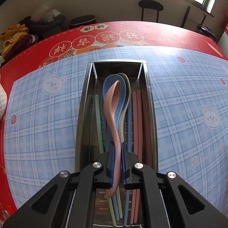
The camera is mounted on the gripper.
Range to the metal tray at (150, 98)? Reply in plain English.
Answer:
In camera coordinates, the metal tray at (150, 98) has a depth of 138 mm.
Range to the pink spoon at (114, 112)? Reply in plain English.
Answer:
In camera coordinates, the pink spoon at (114, 112) has a depth of 133 mm.
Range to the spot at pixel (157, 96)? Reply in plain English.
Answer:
In camera coordinates, the spot at pixel (157, 96) has a depth of 184 mm.
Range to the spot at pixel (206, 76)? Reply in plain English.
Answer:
In camera coordinates, the spot at pixel (206, 76) has a depth of 207 mm.
